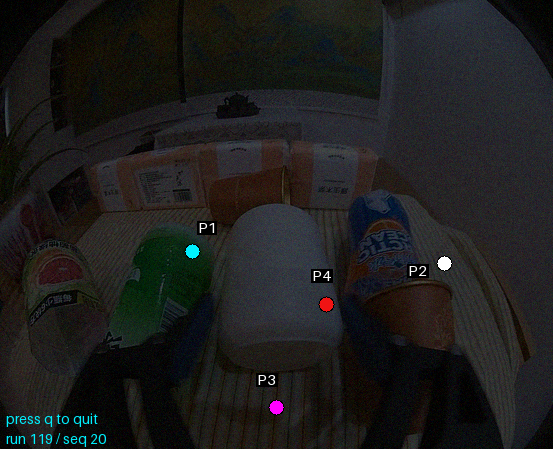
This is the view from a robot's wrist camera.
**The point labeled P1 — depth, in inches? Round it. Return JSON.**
{"answer_in": 6}

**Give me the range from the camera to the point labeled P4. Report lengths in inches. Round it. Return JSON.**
{"answer_in": 4}

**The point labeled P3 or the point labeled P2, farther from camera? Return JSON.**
{"answer": "point labeled P2"}

